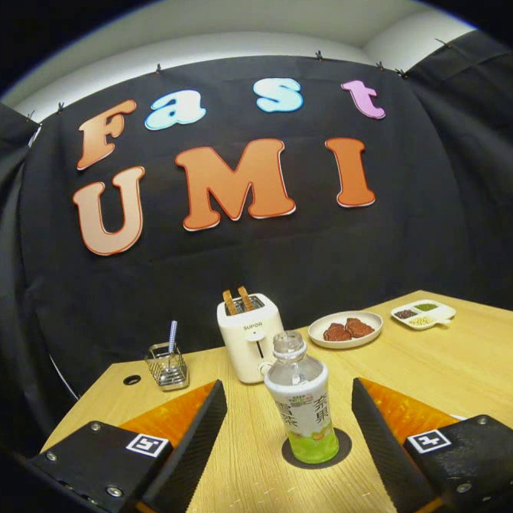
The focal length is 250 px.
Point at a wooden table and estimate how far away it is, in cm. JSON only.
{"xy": [481, 378], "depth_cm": 28.1}
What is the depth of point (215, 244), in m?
0.675
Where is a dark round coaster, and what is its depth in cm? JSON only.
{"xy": [345, 446], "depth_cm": 24.4}
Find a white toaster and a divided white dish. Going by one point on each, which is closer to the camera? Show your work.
White toaster: pixel (251, 336), depth ~ 41.2 cm
Divided white dish: pixel (423, 313), depth ~ 56.9 cm
Comparison: 41.2 < 56.9
Closer to the camera: white toaster
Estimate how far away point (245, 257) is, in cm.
69.6
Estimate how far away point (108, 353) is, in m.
0.630
